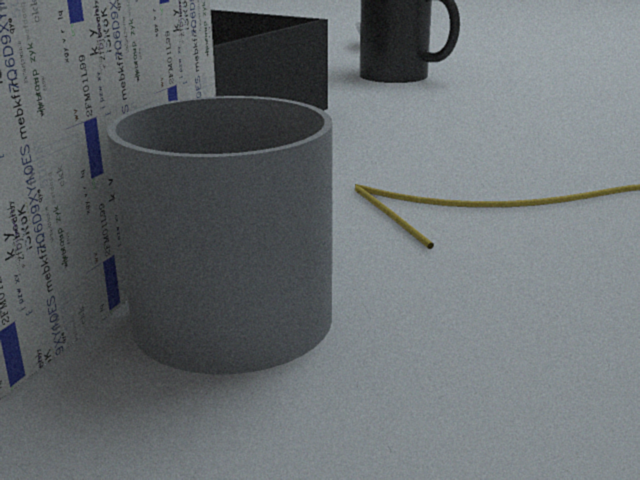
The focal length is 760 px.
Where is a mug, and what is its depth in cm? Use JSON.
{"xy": [225, 230], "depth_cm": 26.5}
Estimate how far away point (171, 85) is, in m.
0.349
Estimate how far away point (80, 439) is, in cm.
25.5
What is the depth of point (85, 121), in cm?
29.6
